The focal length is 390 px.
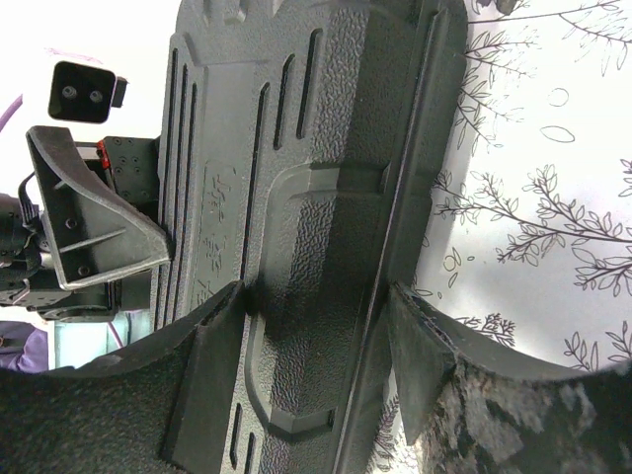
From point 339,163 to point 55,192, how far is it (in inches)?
7.82

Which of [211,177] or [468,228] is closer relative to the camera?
[468,228]

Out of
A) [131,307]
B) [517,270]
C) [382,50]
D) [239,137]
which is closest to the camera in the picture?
[382,50]

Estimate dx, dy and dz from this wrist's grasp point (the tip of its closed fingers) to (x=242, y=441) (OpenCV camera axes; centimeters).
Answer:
(-3.1, 6.4, 0.8)

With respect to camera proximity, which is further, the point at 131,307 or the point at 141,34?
the point at 141,34

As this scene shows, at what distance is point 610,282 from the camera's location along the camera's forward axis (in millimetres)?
107

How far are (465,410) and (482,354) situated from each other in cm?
1.4

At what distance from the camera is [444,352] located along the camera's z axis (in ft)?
0.263

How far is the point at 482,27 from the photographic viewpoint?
139 mm

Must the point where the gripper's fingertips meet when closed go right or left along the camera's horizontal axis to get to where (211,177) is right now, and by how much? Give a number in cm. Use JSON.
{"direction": "left", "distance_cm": 4.7}

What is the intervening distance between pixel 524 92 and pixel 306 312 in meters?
0.102

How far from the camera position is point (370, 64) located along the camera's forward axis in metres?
0.107

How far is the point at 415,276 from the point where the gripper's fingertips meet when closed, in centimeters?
4.6

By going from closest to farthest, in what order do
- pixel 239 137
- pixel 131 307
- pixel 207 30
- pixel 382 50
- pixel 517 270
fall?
pixel 382 50
pixel 517 270
pixel 239 137
pixel 207 30
pixel 131 307

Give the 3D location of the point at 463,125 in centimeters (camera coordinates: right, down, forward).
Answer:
(5.5, -4.4, 14.6)

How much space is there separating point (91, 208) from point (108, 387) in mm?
208

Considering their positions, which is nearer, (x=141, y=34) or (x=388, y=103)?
(x=388, y=103)

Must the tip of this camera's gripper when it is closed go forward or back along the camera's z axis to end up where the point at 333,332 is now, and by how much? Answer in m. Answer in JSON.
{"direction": "back", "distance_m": 0.018}

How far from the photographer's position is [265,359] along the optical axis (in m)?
0.139

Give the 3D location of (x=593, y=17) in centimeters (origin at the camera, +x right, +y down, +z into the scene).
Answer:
(7.9, -6.5, 11.0)

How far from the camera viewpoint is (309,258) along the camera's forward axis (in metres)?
0.121

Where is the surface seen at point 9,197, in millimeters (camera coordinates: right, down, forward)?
(-228, -33, 281)

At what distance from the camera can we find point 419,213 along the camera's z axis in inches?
5.63

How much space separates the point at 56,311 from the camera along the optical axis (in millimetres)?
419

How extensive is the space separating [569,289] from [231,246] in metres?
0.121

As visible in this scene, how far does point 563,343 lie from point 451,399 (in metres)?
0.065

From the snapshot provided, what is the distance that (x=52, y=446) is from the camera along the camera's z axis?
0.147 feet
